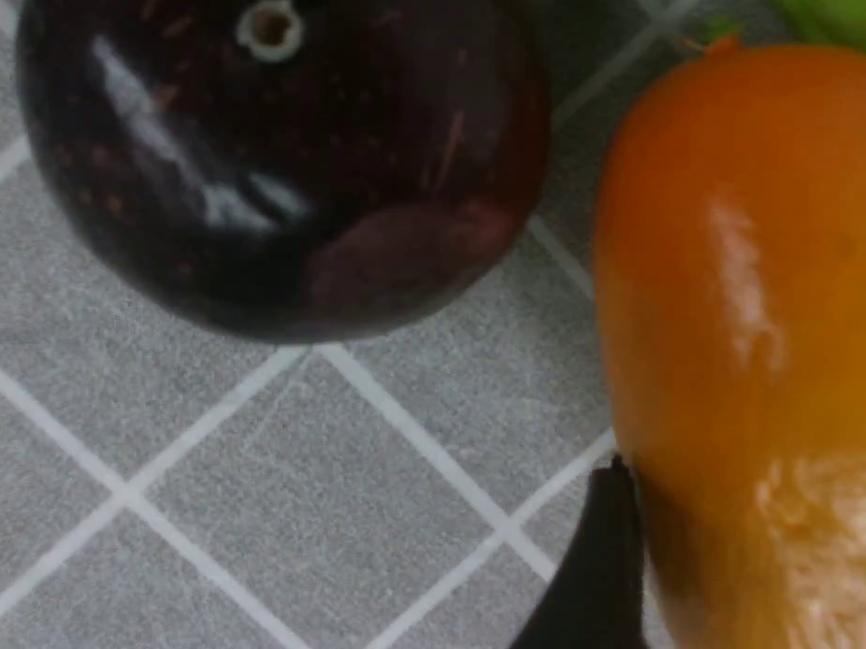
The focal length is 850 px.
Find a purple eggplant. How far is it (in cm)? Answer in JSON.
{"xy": [289, 122], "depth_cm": 8.7}
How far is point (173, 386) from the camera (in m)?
0.139
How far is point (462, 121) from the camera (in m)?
0.094
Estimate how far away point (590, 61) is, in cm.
14.5
